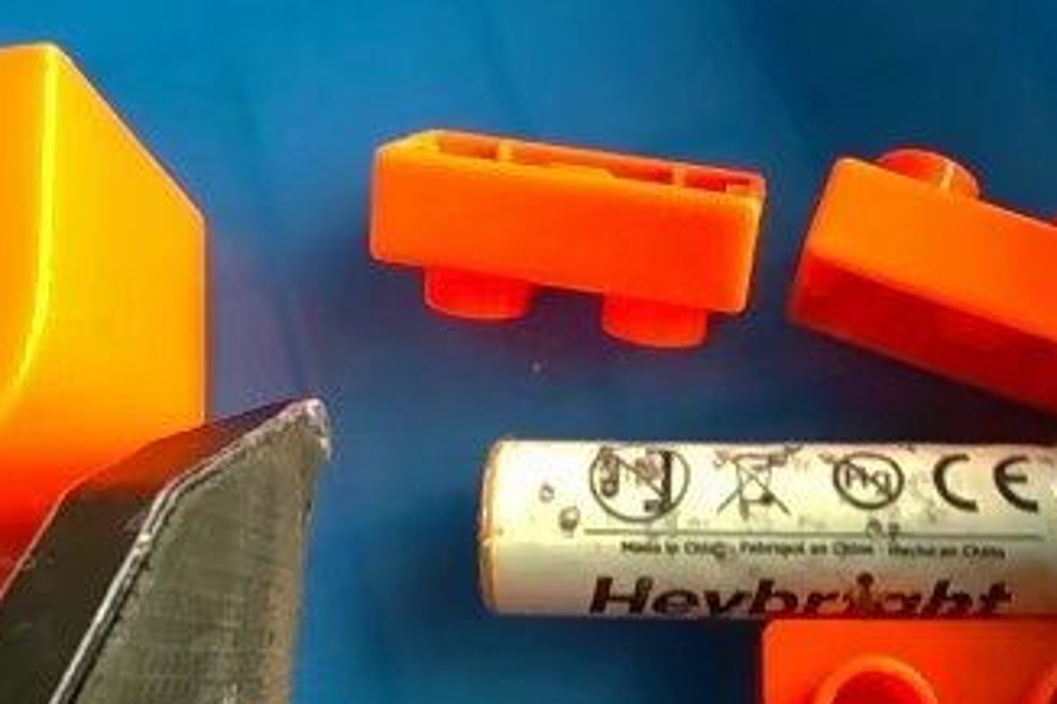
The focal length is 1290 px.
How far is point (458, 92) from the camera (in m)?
0.12
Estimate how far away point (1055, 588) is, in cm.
9.6
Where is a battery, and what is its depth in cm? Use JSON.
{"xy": [679, 530], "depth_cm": 9.6}
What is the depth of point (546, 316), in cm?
11.3
